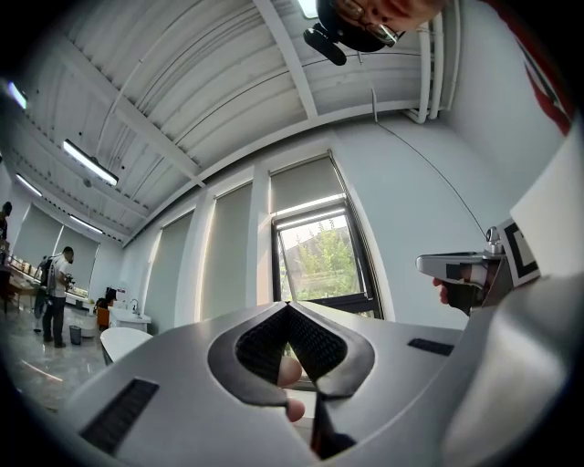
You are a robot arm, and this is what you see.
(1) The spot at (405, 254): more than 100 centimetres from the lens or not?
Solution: no
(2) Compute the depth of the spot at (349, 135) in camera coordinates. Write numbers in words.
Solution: one hundred fourteen centimetres
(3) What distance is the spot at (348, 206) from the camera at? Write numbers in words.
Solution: one hundred ten centimetres
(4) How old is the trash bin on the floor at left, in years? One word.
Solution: Unknown
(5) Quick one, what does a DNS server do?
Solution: It translates domain names into IP addresses so computers can find each other.
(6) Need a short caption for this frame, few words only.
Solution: Fisheye gripper view of a bright workroom
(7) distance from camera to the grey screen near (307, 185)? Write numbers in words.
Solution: one hundred thirty centimetres
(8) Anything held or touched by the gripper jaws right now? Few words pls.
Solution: Looks like someone's fingertips
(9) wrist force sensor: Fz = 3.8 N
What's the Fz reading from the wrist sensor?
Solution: The wrist sensor reads an Fz of 3.8 N.
